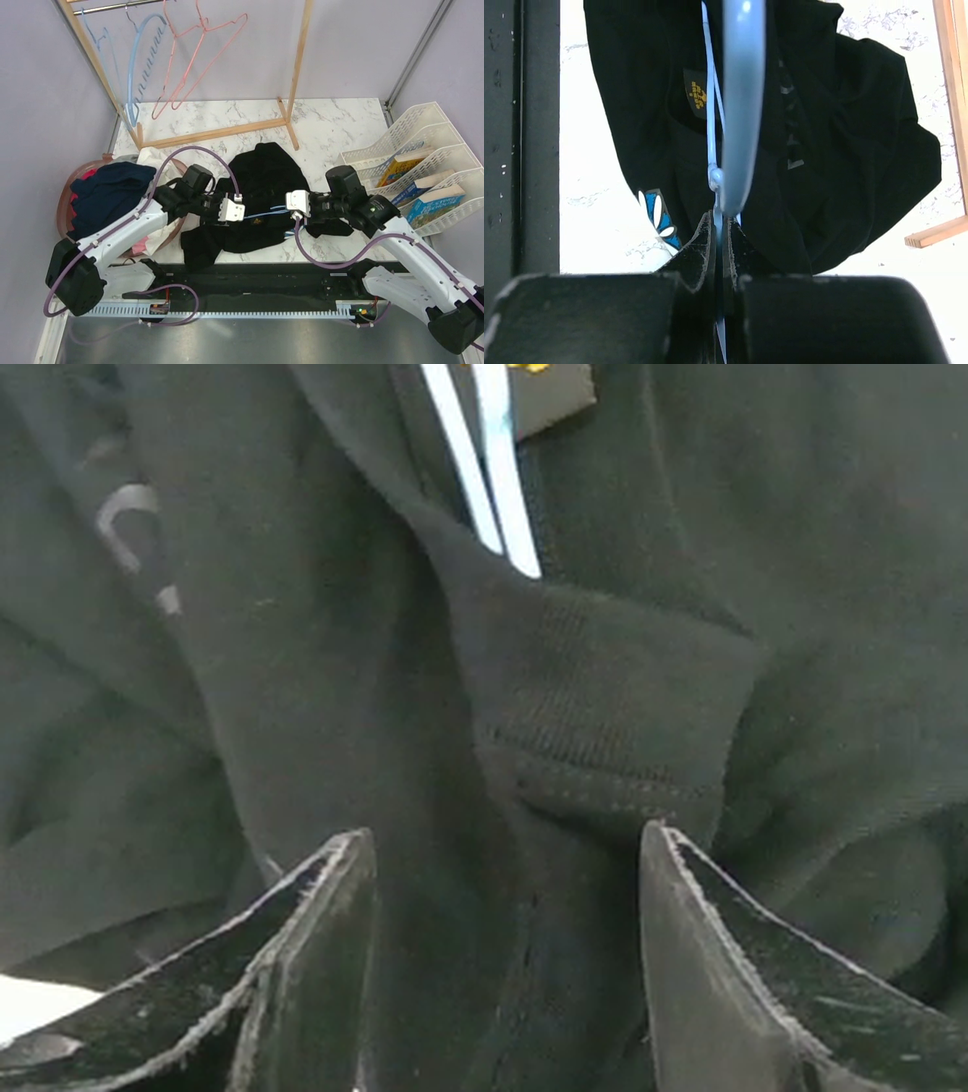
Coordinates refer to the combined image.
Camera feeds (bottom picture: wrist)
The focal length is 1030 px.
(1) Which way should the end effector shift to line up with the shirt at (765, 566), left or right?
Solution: right
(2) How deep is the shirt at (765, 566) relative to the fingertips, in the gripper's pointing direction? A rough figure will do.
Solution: Roughly 7 cm.
